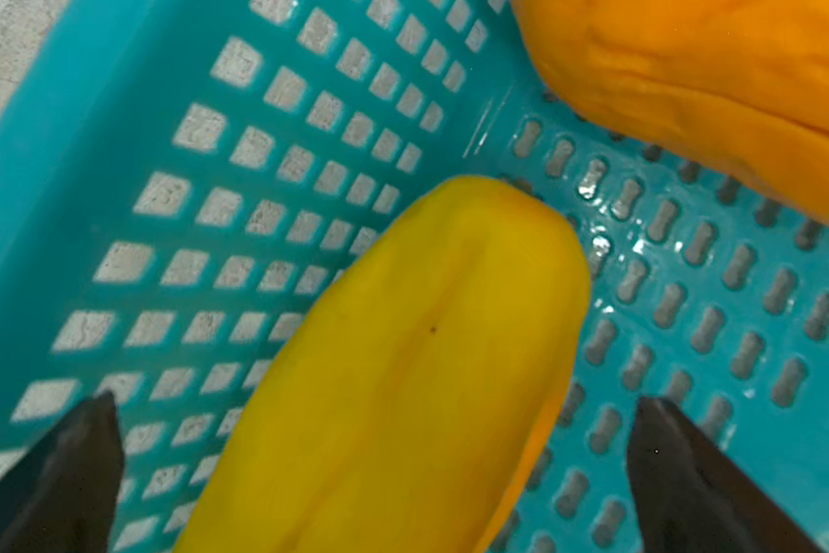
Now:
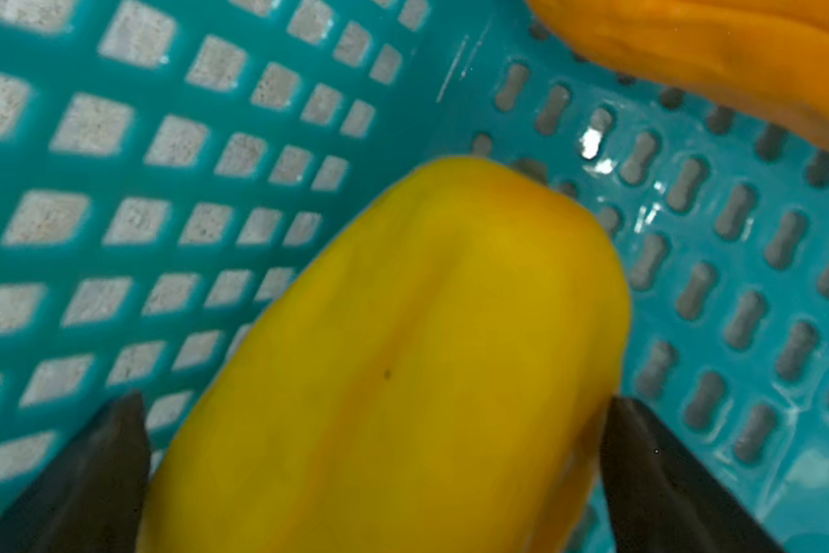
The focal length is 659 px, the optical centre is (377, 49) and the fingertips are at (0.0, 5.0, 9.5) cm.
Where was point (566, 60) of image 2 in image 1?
[570, 119]
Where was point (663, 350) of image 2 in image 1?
[643, 352]
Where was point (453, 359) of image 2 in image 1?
[480, 325]
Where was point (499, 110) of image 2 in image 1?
[517, 156]
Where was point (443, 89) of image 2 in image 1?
[474, 138]
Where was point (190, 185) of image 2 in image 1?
[297, 194]
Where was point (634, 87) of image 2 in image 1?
[623, 143]
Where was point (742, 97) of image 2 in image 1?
[694, 150]
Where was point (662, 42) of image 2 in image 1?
[636, 108]
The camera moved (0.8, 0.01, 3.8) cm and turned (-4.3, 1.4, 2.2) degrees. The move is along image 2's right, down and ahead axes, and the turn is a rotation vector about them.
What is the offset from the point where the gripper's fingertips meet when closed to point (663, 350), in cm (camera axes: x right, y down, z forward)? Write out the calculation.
Match in image 1: (643, 352)
Lens distortion: small
Without the rotation = (643, 352) rotated by (4.3, -1.4, -2.2) degrees = (627, 282)
Disparity in y = 282 - 350 = -68 px
Pixels from centre = 282 - 49 = 233 px
Depth = (focal length · move down - pixels from centre · move ahead) / disparity = (659 · 0.01 - 233 · 3.8) / (-68) = (6.59 - 885.4) / (-68) = -878.81 / (-68) = 12.9 cm
Right of the camera ≈ 5.6 cm
Down from the camera ≈ 5.5 cm
From the fingertips = (right, down, depth) - fingertips = (5.6, 5.5, 12.9) - (0.0, 5.0, 9.5) = (5.6, 0.5, 3.4) cm
Between the fingers? no
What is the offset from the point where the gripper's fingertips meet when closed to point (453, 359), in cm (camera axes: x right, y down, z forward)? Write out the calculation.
Match in image 1: (480, 325)
Lens distortion: small
Without the rotation = (480, 325) rotated by (4.3, -1.4, -2.2) degrees = (470, 264)
Disparity in y = 264 - 359 = -95 px
Pixels from centre = 264 - 49 = 215 px
Depth = (focal length · move down - pixels from centre · move ahead) / disparity = (659 · 0.01 - 215 · 3.8) / (-95) = (6.59 - 817) / (-95) = -810.41 / (-95) = 8.5 cm
Right of the camera ≈ 1.0 cm
Down from the camera ≈ 3.7 cm
From the fingertips = (right, down, depth) - fingertips = (1.0, 3.7, 8.5) - (0.0, 5.0, 9.5) = (1.0, -1.3, -1.0) cm
Between the fingers? maybe
